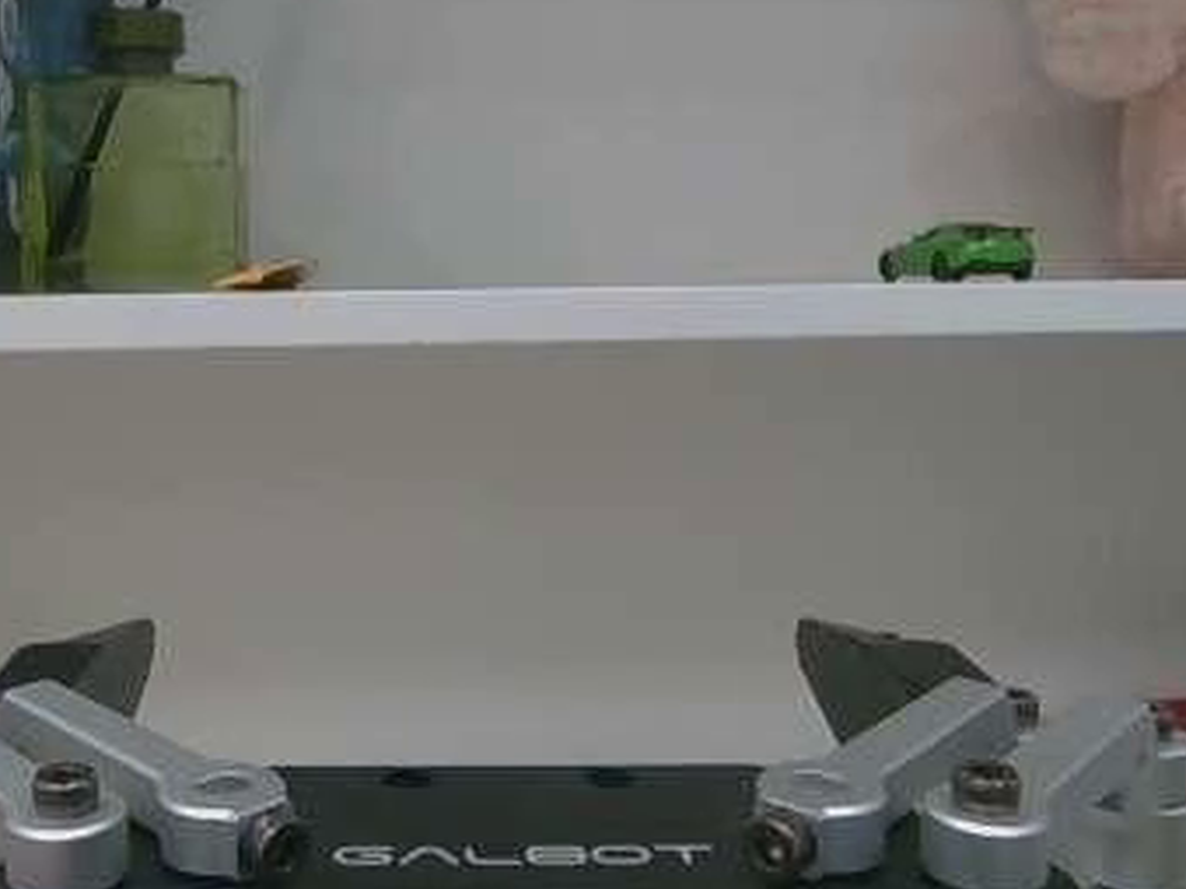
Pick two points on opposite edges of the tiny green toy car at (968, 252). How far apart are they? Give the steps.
True span ≈ 6.5 cm
Edge pixels: (886, 252), (1033, 252)
Span in pixels = 1033 - 886 = 147 px
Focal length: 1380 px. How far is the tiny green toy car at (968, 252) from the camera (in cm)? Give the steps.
Distance from the camera = focal length * true span / span in pixels = 1380 * 6.5 / 147 = 61.0 cm
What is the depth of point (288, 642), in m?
0.704
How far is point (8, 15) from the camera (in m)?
0.542
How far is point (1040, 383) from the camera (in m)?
0.740
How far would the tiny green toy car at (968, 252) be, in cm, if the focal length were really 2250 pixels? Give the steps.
Distance from the camera = focal length * true span / span in pixels = 2250 * 6.5 / 147 = 99.5 cm
